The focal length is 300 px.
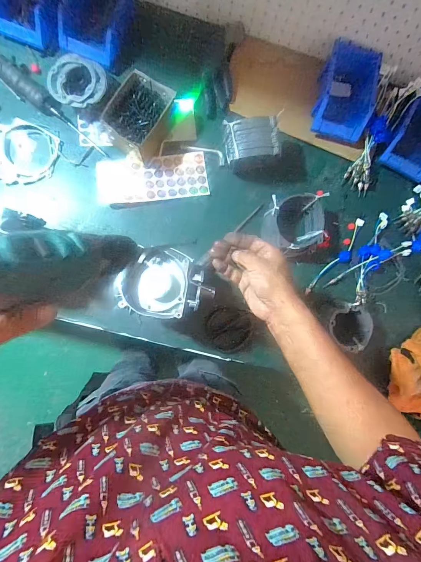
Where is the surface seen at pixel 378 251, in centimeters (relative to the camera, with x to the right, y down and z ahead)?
(40.6, -7.0, 72.7)

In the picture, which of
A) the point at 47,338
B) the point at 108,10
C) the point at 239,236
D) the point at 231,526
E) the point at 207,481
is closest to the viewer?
the point at 231,526

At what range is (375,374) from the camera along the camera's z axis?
0.760 m

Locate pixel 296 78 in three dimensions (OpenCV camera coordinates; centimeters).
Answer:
(20.5, -47.9, 71.5)

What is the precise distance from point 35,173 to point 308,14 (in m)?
0.678

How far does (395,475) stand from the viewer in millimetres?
293

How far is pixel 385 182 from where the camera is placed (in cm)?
73.0

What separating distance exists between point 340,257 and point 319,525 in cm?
62.9

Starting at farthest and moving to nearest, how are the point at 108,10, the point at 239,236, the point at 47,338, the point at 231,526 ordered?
the point at 47,338 > the point at 108,10 > the point at 239,236 > the point at 231,526

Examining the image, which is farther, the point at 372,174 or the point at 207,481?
the point at 372,174

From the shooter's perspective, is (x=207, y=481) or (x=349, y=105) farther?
(x=349, y=105)

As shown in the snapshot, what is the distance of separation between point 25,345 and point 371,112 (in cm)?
153.2

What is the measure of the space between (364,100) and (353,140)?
0.263ft

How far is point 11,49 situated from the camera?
66.9 centimetres

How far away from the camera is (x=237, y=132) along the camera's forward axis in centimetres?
61.4

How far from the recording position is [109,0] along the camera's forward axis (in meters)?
0.639

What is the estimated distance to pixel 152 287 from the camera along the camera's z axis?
1.713 ft

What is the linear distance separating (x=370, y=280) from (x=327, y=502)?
61.1cm

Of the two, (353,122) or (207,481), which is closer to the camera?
(207,481)

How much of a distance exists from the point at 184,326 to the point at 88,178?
1.341 ft

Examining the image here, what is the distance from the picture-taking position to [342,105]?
68.0 cm

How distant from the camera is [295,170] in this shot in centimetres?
73.1

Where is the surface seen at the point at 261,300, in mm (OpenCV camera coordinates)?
(71, 27, 421)
